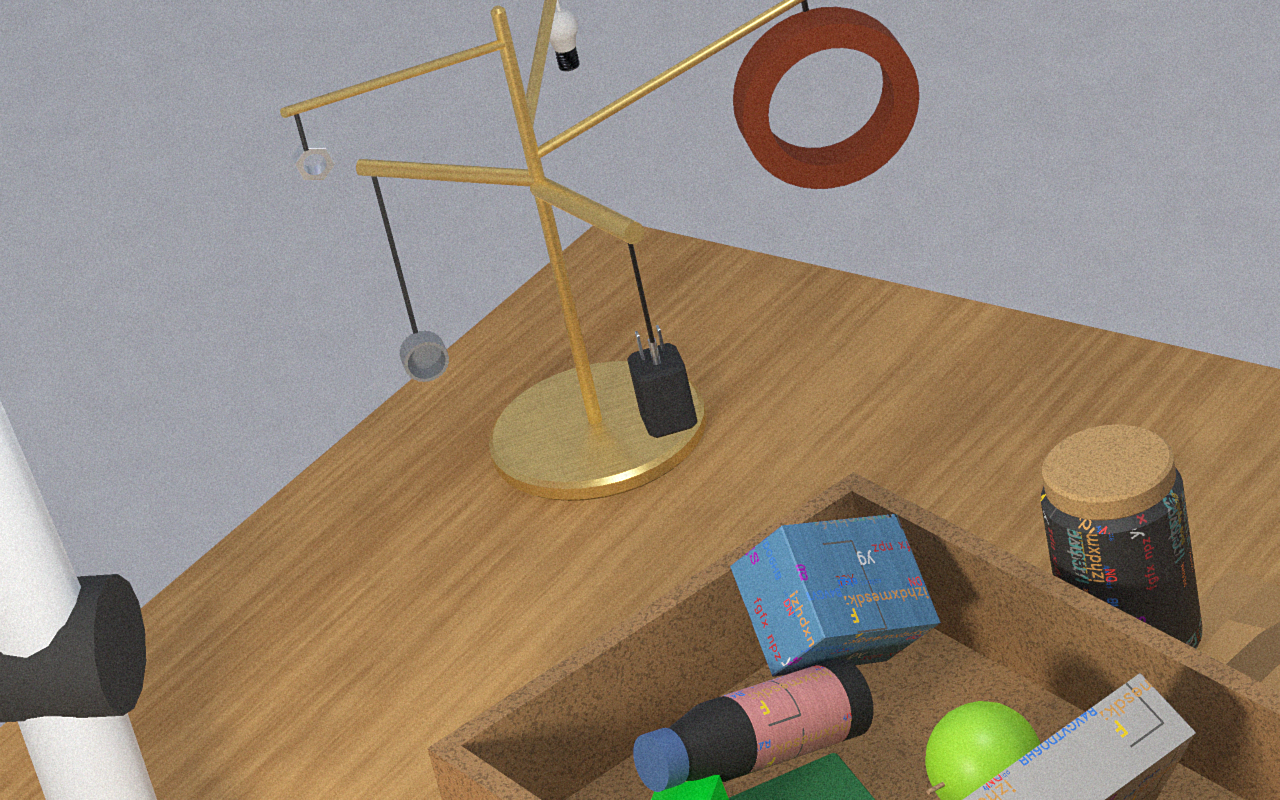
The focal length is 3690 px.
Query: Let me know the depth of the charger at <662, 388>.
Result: The camera is 2.1 m from the charger at <662, 388>.
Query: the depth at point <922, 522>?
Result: I'd say 2.0 m.
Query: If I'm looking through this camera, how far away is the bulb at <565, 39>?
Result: 2.3 m or so.
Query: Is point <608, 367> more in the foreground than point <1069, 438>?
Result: no
